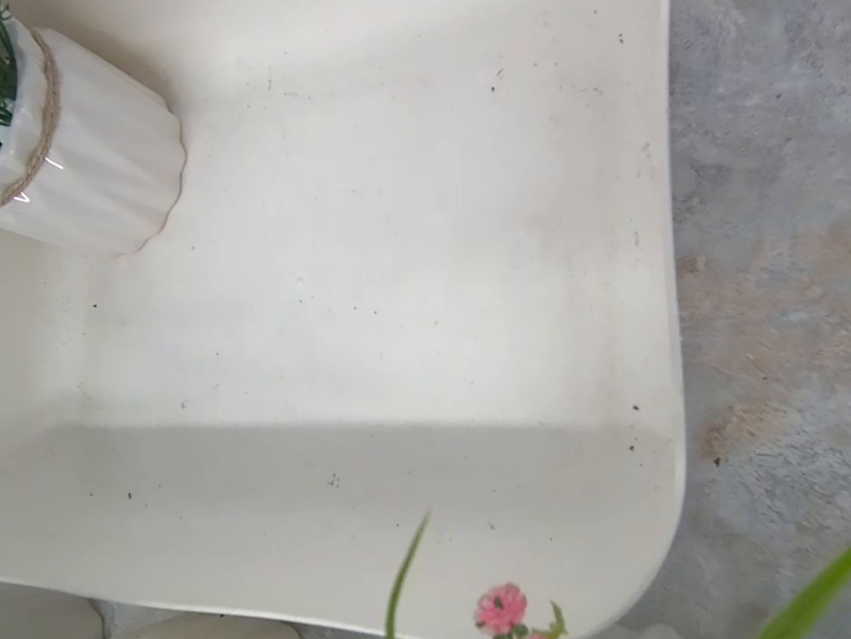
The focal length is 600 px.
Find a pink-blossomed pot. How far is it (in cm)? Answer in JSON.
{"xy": [79, 180], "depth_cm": 27.6}
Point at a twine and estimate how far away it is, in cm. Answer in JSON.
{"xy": [48, 64], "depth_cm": 25.5}
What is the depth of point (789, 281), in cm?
21.9
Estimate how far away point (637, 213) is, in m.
0.235
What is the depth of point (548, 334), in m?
0.244
